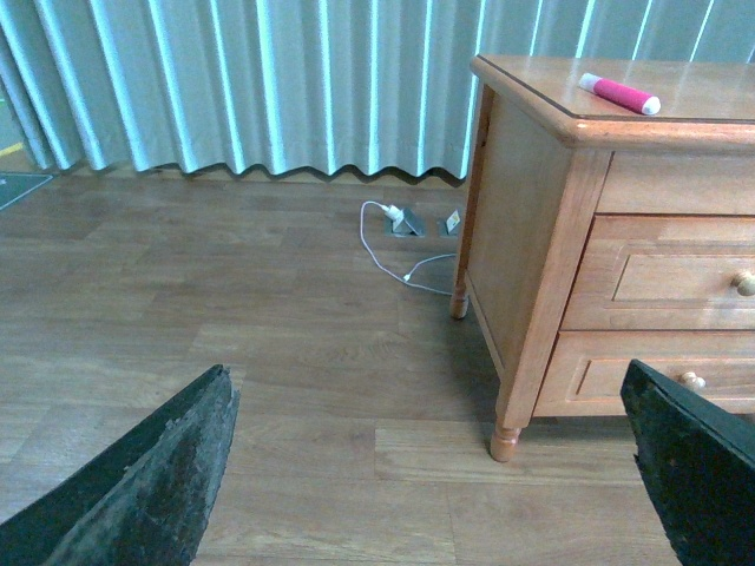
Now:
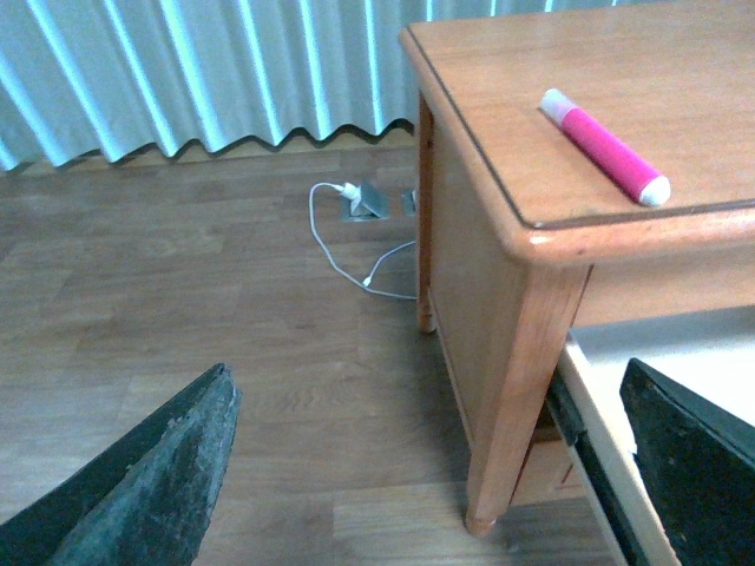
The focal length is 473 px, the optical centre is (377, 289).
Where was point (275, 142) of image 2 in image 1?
[329, 172]
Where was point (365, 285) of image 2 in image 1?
[405, 280]
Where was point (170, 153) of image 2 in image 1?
[238, 171]
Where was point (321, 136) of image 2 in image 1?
[369, 171]
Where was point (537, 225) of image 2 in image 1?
[581, 116]
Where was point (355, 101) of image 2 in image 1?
[402, 147]
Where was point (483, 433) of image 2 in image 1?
[520, 327]
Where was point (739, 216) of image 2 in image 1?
[701, 126]
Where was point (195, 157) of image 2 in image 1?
[257, 178]
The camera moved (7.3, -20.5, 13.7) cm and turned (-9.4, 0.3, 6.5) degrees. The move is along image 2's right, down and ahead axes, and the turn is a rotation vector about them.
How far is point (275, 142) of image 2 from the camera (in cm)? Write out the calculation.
Match in image 1: (329, 172)
Lens distortion: small
With the camera's turn undone = (329, 172) rotated by (9.4, -0.3, -6.5) degrees = (306, 92)
Disparity in y = 92 - 142 = -50 px
Pixels from centre = 92 - 289 = -197 px
Depth = (focal length × move down - pixels from centre × move ahead) / disparity = (473 × (-20.5) - (-197) × 13.7) / (-50) = (-9696.5 - (-2698.9)) / (-50) = -6997.6 / (-50) = 140.0 cm
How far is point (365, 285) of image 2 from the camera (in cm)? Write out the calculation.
Match in image 1: (405, 280)
Lens distortion: small
With the camera's turn undone = (405, 280) rotated by (9.4, -0.3, -6.5) degrees = (397, 199)
Disparity in y = 199 - 285 = -86 px
Pixels from centre = 199 - 289 = -90 px
Depth = (focal length × move down - pixels from centre × move ahead) / disparity = (473 × (-20.5) - (-90) × 13.7) / (-86) = (-9696.5 - (-1233)) / (-86) = -8463.5 / (-86) = 98.4 cm
